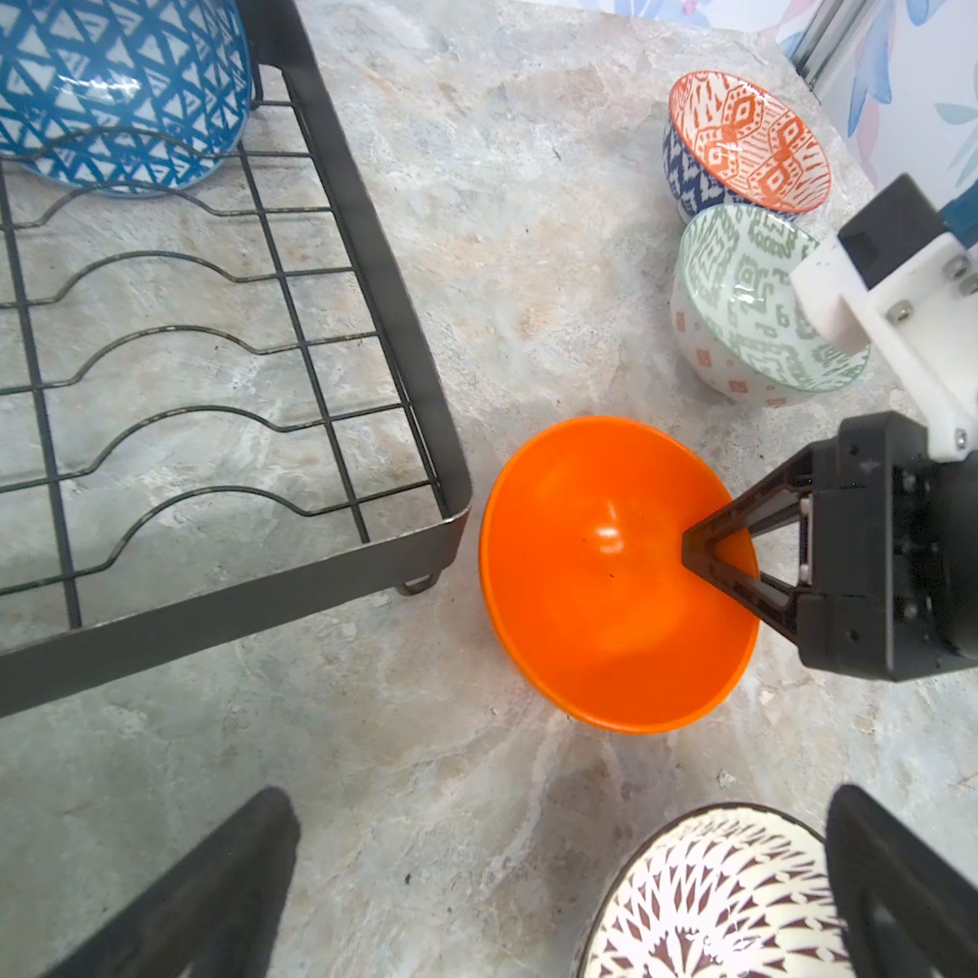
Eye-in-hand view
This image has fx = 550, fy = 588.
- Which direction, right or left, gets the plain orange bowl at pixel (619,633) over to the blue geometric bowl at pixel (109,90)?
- left
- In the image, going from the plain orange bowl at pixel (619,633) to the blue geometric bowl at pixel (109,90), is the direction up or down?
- up
